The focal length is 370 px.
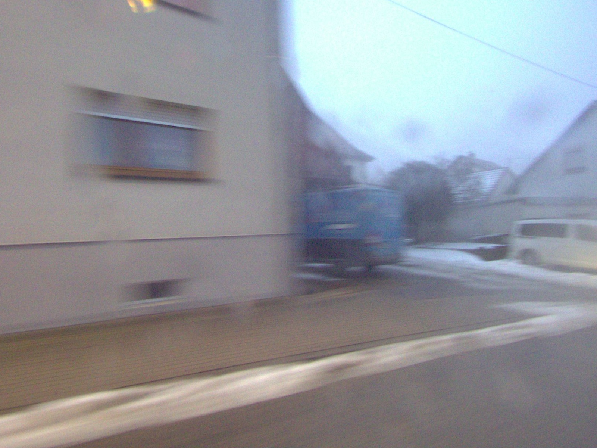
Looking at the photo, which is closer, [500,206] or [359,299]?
[359,299]

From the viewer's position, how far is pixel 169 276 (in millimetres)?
5738

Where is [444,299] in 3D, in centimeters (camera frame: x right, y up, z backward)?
(287, -142, -737)

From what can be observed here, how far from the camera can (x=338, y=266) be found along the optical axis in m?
9.89

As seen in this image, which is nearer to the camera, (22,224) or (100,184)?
(22,224)

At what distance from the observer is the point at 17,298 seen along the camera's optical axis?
4.52 m

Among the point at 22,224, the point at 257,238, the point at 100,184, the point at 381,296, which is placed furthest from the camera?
the point at 381,296

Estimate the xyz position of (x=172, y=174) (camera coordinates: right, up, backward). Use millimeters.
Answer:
(-2102, 792, -6046)

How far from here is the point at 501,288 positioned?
28.9ft

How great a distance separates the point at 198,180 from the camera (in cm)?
628

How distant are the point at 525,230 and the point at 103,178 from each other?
14.5m

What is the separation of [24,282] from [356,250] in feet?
23.0

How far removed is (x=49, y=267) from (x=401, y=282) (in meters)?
7.43

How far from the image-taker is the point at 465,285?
9082 mm

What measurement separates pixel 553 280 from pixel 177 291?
9.79 meters

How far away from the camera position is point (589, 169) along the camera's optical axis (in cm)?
2264

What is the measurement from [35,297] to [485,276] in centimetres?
1055

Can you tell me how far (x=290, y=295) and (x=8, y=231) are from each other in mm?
4601

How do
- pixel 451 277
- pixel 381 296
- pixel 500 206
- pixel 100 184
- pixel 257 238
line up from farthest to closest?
pixel 500 206
pixel 451 277
pixel 381 296
pixel 257 238
pixel 100 184

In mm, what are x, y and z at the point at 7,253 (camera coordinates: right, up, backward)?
(-3682, -359, -4484)

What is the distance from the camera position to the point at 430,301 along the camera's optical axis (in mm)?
7080

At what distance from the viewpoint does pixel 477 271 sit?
38.3ft

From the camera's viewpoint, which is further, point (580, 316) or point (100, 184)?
point (580, 316)
